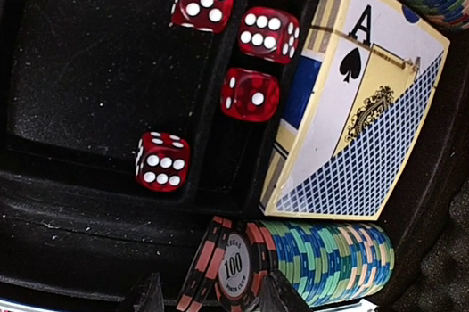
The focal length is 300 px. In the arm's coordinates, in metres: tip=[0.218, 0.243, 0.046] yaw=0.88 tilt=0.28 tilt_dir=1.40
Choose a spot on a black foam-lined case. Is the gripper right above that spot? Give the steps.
Black foam-lined case: at (58, 60)
Spot straight below the gripper: (205, 269)
Gap right in the picture ~ -0.043 m
Gap up in the picture ~ 0.074 m
Picture right, in the arm's axes = (cos(yaw), sin(yaw)) = (cos(0.88), sin(0.88)) = (0.637, 0.771)
Picture up, in the arm's axes = (-sin(yaw), cos(yaw)) = (-0.771, 0.637)
Move = gap right * picture right + gap up * picture up = -0.043 * (0.637, 0.771) + 0.074 * (-0.771, 0.637) = (-0.084, 0.014) m
New position = tip + move = (0.218, 0.243) + (-0.084, 0.014) = (0.134, 0.257) m
Distance to move = sqrt((-0.084)**2 + 0.014**2) = 0.085 m
Lined up (within 0.02 m)? 0.085 >= 0.02, so no
